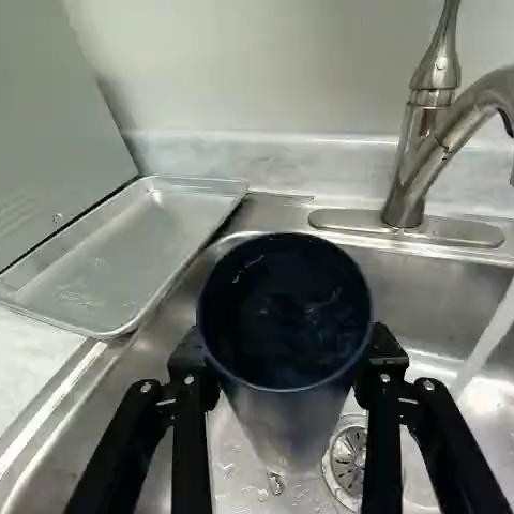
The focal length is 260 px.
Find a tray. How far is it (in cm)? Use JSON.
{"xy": [120, 257], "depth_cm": 36.3}
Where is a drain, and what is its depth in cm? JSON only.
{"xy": [346, 454], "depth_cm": 36.1}
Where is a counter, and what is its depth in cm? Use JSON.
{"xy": [2, 368], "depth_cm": 26.5}
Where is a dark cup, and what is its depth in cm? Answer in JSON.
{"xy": [286, 321], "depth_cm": 16.9}
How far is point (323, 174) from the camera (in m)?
0.432
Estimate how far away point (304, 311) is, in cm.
16.2
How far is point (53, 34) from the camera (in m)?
0.321
